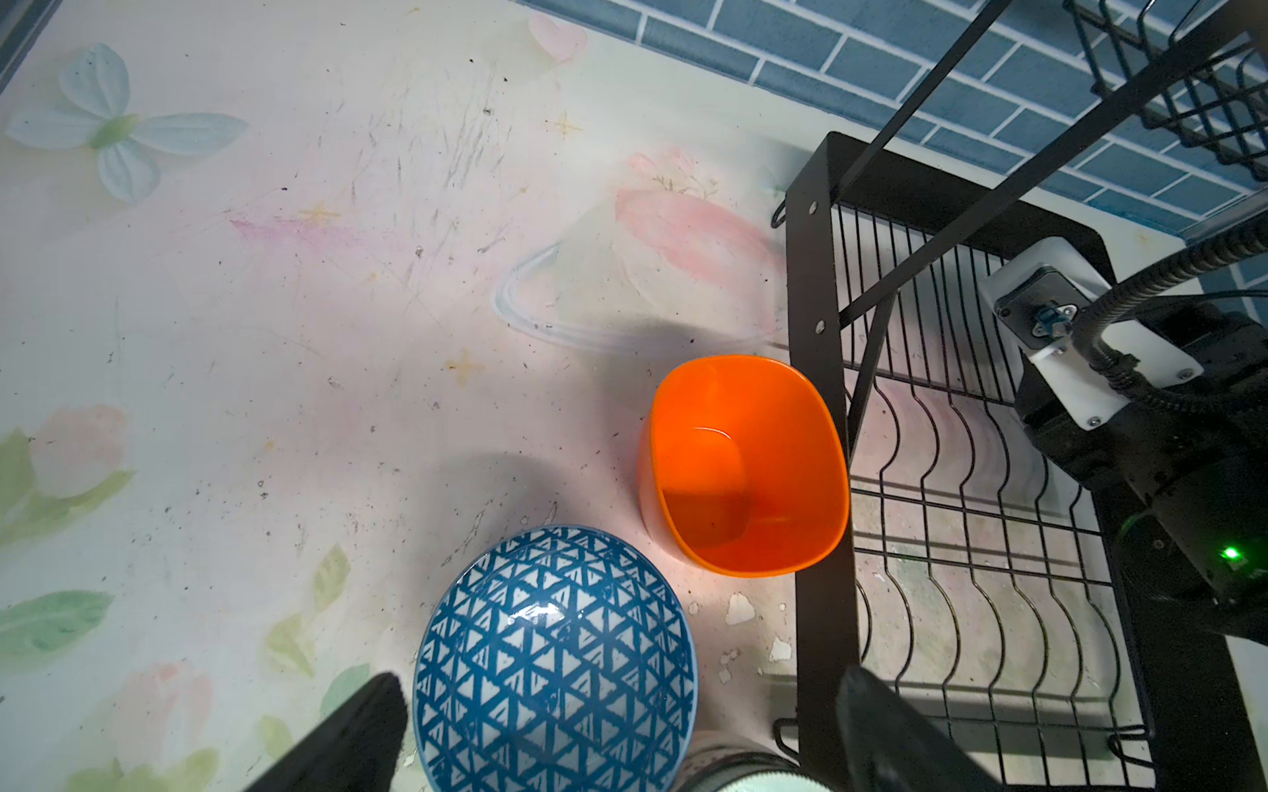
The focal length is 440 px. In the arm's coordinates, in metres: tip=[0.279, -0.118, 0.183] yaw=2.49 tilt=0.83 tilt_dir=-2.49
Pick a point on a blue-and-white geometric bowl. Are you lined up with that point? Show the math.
Blue-and-white geometric bowl: pixel (557, 686)
Going straight down, the gripper lands at: (541, 622)
Gap right in the image ≈ 0.009 m
Gap up in the image ≈ -0.028 m
Image right, in the arm's axes = (cos(yaw), sin(yaw)) = (cos(2.49), sin(2.49)) = (-0.795, 0.606)
Image up, in the arm's axes = (-sin(yaw), cos(yaw)) = (-0.606, -0.795)
Move = gap right × image right + gap up × image up = 0.009 × (-0.795, 0.606) + (-0.028) × (-0.606, -0.795) = (0.010, 0.028) m
Goal = tip + move = (0.279, -0.118) + (0.010, 0.028) = (0.289, -0.090) m
Distance to move = √(0.010² + 0.028²) = 0.030 m
Lined up (within 0.02 m)? 0.030 ≥ 0.02, so no
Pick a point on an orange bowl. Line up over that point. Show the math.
Orange bowl: pixel (741, 460)
Going straight down, the gripper lands at: (541, 622)
Gap right in the image ≈ 0.140 m
Gap up in the image ≈ 0.095 m
Image right, in the arm's axes = (cos(yaw), sin(yaw)) = (cos(2.49), sin(2.49)) = (-0.795, 0.606)
Image up, in the arm's axes = (-sin(yaw), cos(yaw)) = (-0.606, -0.795)
Move = gap right × image right + gap up × image up = 0.140 × (-0.795, 0.606) + 0.095 × (-0.606, -0.795) = (-0.169, 0.009) m
Goal = tip + move = (0.279, -0.118) + (-0.169, 0.009) = (0.110, -0.109) m
Distance to move = √((-0.169)² + 0.009²) = 0.169 m
Lined up already (within 0.02 m)? 0.169 ≥ 0.02, so no
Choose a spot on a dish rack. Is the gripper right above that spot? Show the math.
Dish rack: pixel (971, 592)
Going straight down, the gripper lands at: (541, 622)
Gap right in the image ≈ 0.313 m
Gap up in the image ≈ 0.011 m
Image right, in the arm's axes = (cos(yaw), sin(yaw)) = (cos(2.49), sin(2.49)) = (-0.795, 0.606)
Image up, in the arm's axes = (-sin(yaw), cos(yaw)) = (-0.606, -0.795)
Move = gap right × image right + gap up × image up = 0.313 × (-0.795, 0.606) + 0.011 × (-0.606, -0.795) = (-0.256, 0.181) m
Goal = tip + move = (0.279, -0.118) + (-0.256, 0.181) = (0.023, 0.063) m
Distance to move = √((-0.256)² + 0.181²) = 0.314 m
Lined up (within 0.02 m)? 0.314 ≥ 0.02, so no
